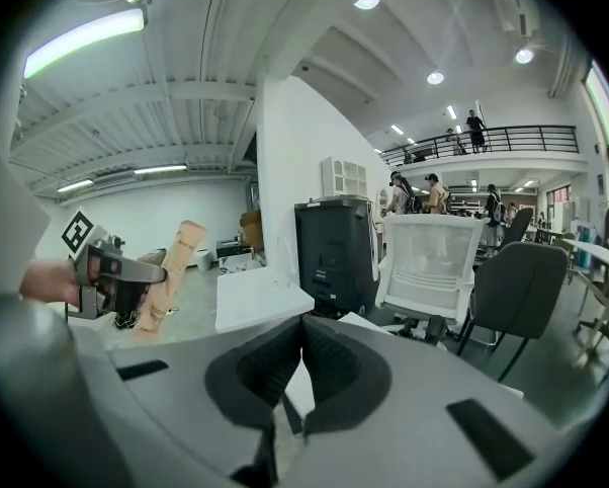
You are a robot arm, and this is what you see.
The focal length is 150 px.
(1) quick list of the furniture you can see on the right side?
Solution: White mesh-back chair, dark chairs, tables
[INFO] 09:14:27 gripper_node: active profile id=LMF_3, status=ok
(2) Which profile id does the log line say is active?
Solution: The active profile id is LMF_3.
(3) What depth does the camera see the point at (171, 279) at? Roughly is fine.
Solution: approximately 0.2 m
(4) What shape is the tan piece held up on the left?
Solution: Long, flat rectangular strip
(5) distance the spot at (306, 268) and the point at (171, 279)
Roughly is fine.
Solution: approximately 1.2 m
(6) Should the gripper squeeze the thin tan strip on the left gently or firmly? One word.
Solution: Gently
